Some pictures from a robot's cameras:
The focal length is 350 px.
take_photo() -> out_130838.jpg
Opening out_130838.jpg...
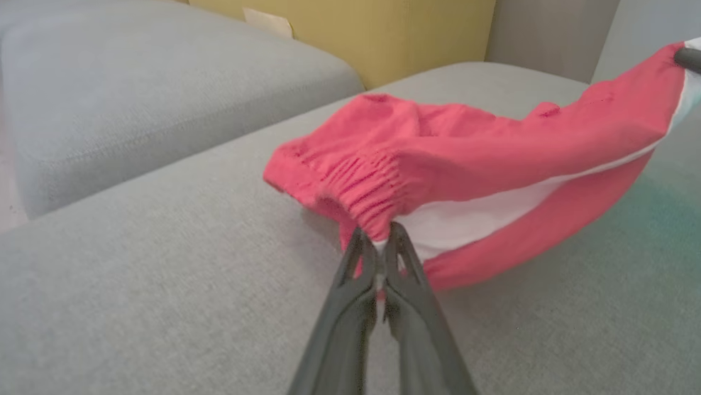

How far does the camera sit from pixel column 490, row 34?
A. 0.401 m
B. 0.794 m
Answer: B. 0.794 m
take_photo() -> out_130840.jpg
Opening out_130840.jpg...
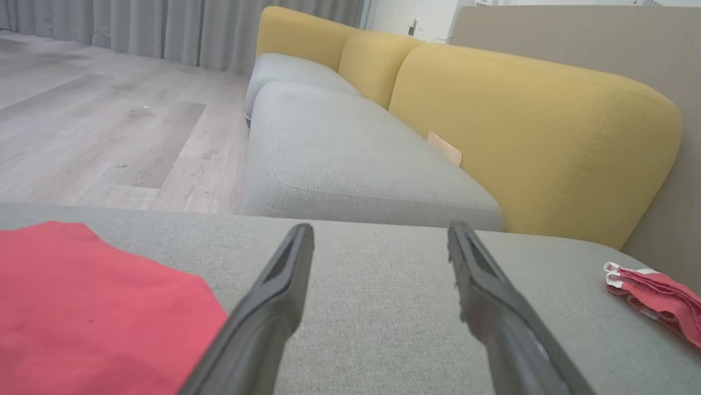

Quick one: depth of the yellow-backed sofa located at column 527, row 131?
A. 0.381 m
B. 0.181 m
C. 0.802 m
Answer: C. 0.802 m
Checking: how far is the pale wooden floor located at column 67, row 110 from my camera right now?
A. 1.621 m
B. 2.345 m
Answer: A. 1.621 m
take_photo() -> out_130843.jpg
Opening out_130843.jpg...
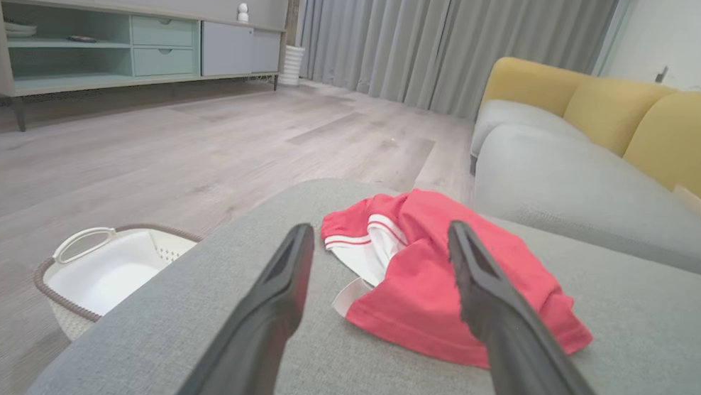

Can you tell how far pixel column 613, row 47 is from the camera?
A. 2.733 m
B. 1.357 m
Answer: A. 2.733 m
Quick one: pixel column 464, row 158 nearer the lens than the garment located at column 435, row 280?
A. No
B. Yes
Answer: A. No
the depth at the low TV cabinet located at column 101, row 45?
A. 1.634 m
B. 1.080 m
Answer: A. 1.634 m
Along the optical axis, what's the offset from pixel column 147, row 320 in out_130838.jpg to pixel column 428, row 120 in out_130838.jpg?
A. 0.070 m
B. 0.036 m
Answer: A. 0.070 m
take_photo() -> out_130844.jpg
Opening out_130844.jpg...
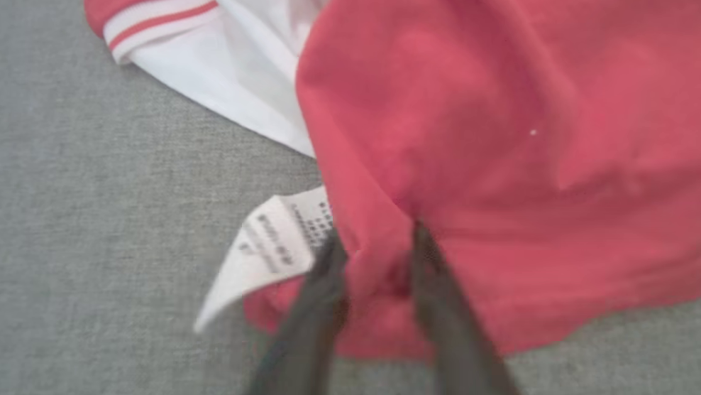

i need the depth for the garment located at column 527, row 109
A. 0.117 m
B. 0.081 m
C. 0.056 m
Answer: B. 0.081 m
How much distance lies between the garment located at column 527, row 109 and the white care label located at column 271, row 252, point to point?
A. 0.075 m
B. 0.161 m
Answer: A. 0.075 m
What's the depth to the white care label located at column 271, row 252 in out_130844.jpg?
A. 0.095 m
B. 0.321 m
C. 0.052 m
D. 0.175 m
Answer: A. 0.095 m
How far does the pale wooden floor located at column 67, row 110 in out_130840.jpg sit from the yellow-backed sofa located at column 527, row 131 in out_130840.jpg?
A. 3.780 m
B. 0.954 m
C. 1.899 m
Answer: C. 1.899 m
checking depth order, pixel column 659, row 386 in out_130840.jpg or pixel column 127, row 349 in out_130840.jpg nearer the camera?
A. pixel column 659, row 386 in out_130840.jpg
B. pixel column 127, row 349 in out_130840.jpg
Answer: B. pixel column 127, row 349 in out_130840.jpg
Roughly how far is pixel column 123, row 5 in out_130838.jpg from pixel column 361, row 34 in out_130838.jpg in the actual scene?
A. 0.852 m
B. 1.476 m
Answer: A. 0.852 m
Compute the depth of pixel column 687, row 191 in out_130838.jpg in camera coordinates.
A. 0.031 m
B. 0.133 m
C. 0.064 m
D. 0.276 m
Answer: D. 0.276 m
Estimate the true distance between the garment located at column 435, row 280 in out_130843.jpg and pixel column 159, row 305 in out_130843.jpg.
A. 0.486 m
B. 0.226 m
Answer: B. 0.226 m
